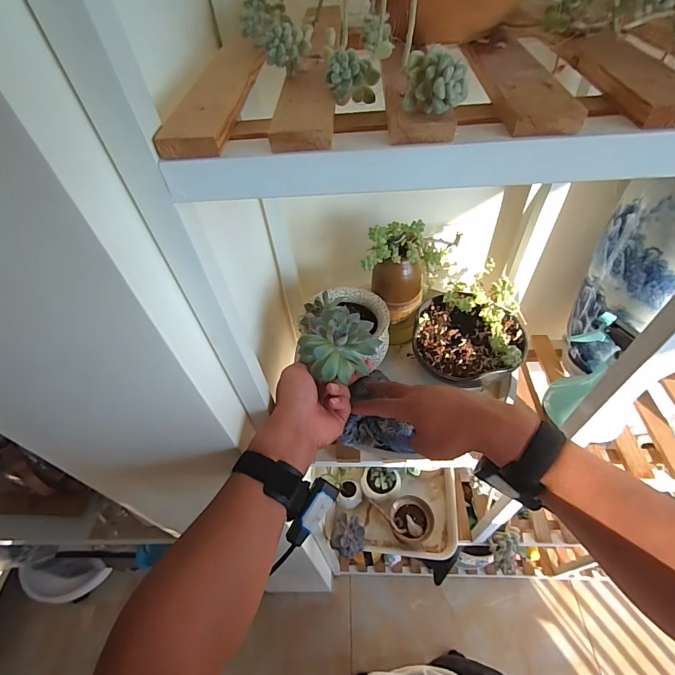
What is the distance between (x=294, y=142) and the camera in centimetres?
20.1

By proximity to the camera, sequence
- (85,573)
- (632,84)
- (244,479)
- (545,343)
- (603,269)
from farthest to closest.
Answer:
(85,573) > (545,343) > (603,269) > (244,479) > (632,84)

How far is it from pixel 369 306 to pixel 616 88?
0.395 meters

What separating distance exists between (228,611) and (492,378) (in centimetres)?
41.0

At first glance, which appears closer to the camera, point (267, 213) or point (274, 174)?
point (274, 174)

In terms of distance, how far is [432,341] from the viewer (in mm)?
574

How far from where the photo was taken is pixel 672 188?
16.71 inches

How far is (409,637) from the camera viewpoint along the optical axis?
1.303m

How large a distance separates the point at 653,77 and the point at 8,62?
0.315 m

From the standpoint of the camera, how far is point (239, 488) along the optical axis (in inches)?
14.22

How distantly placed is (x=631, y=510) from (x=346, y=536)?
2.222ft

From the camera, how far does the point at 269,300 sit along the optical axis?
0.582 meters

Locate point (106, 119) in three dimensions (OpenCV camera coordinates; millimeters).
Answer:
(-120, -113, 193)

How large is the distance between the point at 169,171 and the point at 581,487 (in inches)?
16.08

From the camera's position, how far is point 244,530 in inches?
13.62

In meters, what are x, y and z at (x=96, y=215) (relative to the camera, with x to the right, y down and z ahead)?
(-0.130, -0.066, 0.201)

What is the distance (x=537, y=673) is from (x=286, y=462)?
4.765ft

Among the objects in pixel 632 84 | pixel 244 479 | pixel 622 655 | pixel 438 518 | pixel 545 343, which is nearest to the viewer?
pixel 632 84

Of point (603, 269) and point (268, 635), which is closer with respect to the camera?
point (603, 269)

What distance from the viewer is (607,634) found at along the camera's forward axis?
4.066 ft

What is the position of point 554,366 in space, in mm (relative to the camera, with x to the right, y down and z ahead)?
(421, 57, 723)

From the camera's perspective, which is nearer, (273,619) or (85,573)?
(273,619)

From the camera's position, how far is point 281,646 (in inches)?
50.06
